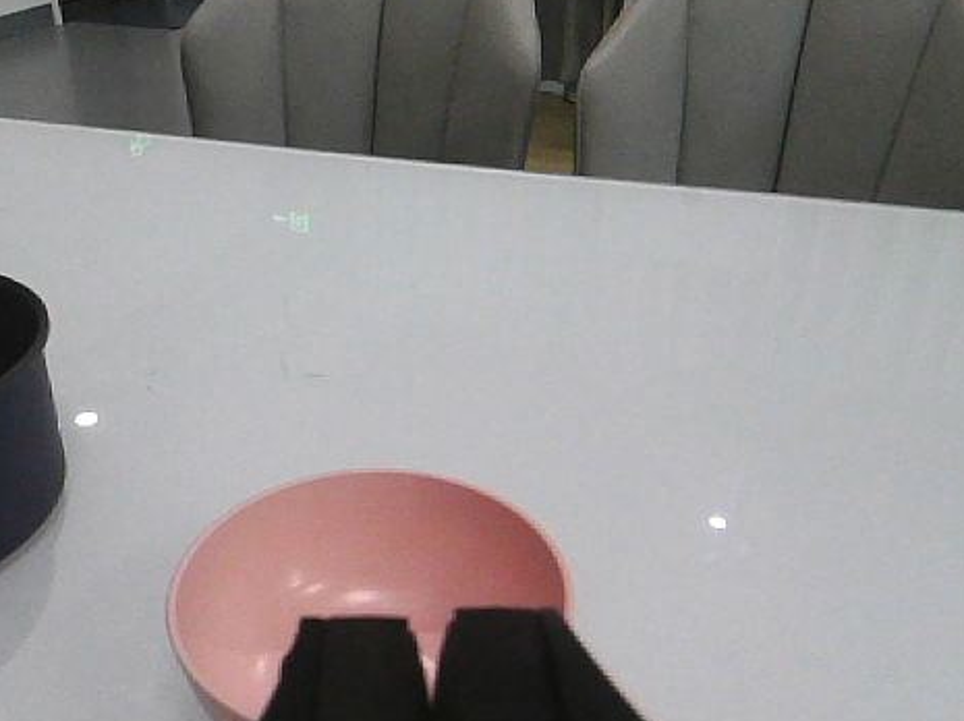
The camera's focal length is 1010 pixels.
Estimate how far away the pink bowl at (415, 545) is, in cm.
37.3
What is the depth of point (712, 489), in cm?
48.8
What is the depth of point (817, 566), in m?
0.44
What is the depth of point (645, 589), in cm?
42.7
